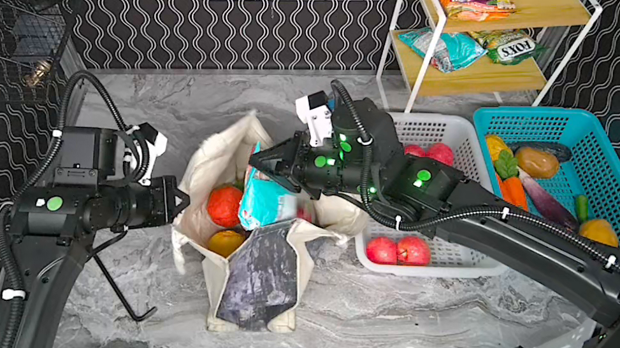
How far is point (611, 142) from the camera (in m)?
0.96
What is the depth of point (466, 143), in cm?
98.4
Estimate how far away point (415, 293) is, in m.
0.88
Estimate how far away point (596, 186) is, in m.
0.96
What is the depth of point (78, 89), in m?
1.24
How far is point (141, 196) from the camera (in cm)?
63.1
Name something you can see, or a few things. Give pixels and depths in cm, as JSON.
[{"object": "yellow corn cob", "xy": [497, 144], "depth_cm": 102.4}, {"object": "green candy bag", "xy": [510, 46], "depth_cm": 102.2}, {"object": "black hex key", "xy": [137, 318], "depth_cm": 85.0}, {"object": "brown kiwi potato", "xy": [543, 167], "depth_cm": 100.3}, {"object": "red apple", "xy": [412, 250], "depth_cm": 86.4}, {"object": "red apple", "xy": [382, 250], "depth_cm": 87.3}]
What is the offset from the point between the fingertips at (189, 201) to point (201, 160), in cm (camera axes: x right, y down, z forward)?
1.3, -6.1, 2.9
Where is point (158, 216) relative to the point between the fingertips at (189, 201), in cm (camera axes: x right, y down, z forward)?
-2.1, 0.3, -10.4
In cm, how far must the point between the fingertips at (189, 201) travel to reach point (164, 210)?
10.9
